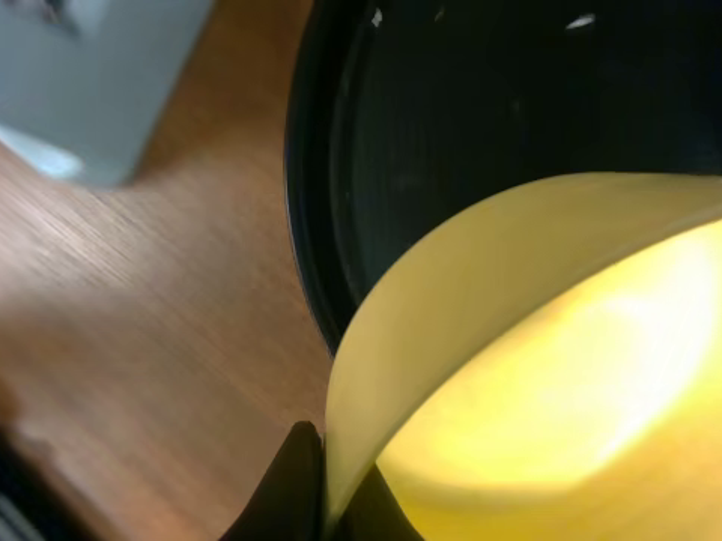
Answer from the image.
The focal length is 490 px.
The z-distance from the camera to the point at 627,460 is 13.8 cm.
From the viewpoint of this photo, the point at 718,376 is 12.9 cm away.
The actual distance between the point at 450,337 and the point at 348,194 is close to 18.1 cm.
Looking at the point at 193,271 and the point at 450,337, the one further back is the point at 193,271.
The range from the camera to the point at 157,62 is 24.1 cm.
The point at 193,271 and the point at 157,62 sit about 11.5 cm from each other.
